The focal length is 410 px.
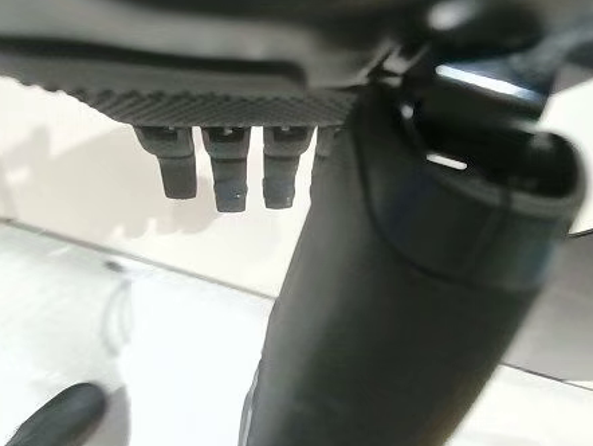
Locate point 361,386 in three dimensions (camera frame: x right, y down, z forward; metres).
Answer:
(0.008, 0.020, 0.050)

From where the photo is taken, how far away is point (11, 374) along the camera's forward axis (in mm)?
544

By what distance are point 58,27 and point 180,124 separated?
0.109ft

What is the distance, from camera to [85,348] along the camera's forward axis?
584 millimetres

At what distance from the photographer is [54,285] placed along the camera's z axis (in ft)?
1.933

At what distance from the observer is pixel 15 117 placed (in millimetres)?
310

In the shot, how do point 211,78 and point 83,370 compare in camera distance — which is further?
point 83,370

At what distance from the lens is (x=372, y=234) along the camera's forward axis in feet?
0.149

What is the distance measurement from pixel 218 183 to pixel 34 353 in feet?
1.794

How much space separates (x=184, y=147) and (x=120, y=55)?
0.061 meters

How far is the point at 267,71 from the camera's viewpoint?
2.47 inches

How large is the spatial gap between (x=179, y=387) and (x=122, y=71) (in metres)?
0.640

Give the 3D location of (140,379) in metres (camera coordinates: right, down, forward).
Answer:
(-0.236, 0.236, 0.601)

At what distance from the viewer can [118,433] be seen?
1.872 ft

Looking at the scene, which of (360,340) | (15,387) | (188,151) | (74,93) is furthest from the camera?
(15,387)

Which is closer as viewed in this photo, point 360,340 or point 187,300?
point 360,340

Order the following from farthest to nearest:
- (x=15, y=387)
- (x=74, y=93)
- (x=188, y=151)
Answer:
1. (x=15, y=387)
2. (x=188, y=151)
3. (x=74, y=93)

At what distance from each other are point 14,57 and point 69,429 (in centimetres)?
57.5

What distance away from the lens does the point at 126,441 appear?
1.875 ft

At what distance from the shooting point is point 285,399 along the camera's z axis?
0.200 feet

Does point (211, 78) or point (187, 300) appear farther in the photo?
point (187, 300)

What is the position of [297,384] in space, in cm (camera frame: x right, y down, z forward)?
(0.0, 2.3, 5.8)
